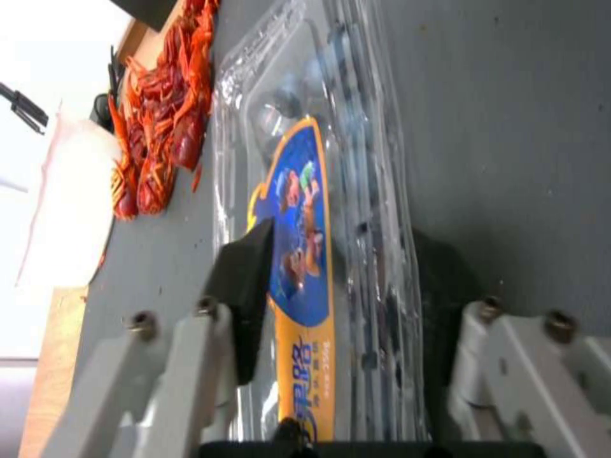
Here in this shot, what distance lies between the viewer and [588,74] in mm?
99

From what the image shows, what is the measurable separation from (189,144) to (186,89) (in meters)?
0.06

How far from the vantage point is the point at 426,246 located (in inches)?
4.87

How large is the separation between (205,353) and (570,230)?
0.11 meters

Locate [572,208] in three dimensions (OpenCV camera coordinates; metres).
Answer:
(0.083, -0.005, 0.095)

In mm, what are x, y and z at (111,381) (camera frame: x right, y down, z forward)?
(-44, 26, 69)

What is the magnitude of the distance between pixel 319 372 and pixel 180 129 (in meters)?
0.22

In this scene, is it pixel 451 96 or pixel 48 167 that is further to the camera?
pixel 48 167

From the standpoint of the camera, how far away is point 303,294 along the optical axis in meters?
0.12

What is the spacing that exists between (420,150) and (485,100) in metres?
0.03

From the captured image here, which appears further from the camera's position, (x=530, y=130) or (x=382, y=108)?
(x=382, y=108)

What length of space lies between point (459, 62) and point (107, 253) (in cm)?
47.6

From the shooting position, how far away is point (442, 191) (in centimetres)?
12.5

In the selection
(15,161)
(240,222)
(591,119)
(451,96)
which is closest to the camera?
(591,119)

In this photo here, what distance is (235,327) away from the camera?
0.09 metres

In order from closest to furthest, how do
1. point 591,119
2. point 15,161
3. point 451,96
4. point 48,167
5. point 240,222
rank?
point 591,119 → point 451,96 → point 240,222 → point 48,167 → point 15,161

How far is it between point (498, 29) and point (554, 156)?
4.6 cm

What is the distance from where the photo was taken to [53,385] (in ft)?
1.75

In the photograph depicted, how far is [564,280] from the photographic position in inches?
3.68

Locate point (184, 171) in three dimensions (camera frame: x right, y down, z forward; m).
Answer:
(-0.119, -0.044, 0.303)

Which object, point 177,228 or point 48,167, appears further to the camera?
point 48,167

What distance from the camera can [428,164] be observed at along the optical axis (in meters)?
0.13

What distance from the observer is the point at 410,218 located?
13.2 centimetres
